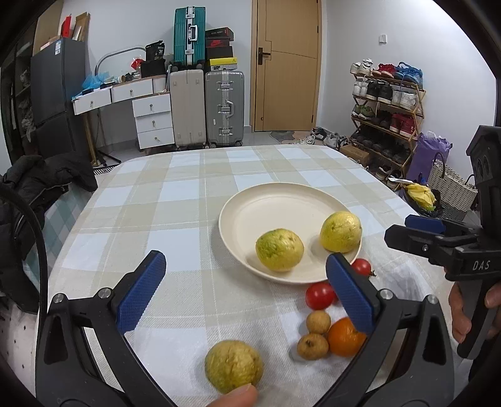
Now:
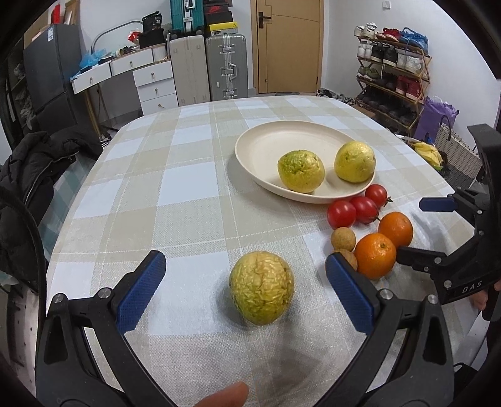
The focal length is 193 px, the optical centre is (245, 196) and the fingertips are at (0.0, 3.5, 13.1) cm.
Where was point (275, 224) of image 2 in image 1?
[253, 304]
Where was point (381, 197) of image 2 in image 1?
[364, 271]
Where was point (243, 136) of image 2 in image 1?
[229, 203]
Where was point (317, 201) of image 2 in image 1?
[294, 283]
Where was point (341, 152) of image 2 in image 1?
[328, 222]
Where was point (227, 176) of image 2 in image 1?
[211, 246]
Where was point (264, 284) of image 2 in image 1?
[233, 373]
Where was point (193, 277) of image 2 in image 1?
[174, 348]
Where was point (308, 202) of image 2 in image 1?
[286, 283]
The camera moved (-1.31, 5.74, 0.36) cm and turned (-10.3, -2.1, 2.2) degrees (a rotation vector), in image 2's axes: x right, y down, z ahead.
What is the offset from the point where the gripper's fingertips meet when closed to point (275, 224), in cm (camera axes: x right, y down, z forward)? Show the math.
Match in image 1: (253, 304)
Lens distortion: too large to triangulate
Estimated depth: about 22.3 cm
Right of the camera = (x - centre x) * depth / focal length = (275 - 245) * 22.3 / 193 = 3.5 cm
Down from the camera = (y - centre y) * depth / focal length = (224 - 196) * 22.3 / 193 = 3.2 cm
Offset = (right, down, depth) - fingertips = (3.5, 3.2, 22.3) - (0.0, 3.5, 13.1) = (3.5, -0.3, 9.2) cm
Is that point where the fingertips would close? no
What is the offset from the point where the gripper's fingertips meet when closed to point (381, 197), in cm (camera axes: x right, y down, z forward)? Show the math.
Match in image 1: (364, 271)
Lens distortion: too large to triangulate
Estimated depth: about 21.3 cm
Right of the camera: about 18.4 cm
Down from the camera: about 0.1 cm
Offset = (right, down, depth) - fingertips = (18.4, 0.1, 21.3) - (0.0, 3.5, 13.1) = (18.4, -3.4, 8.2) cm
Is that point where the fingertips would close? no
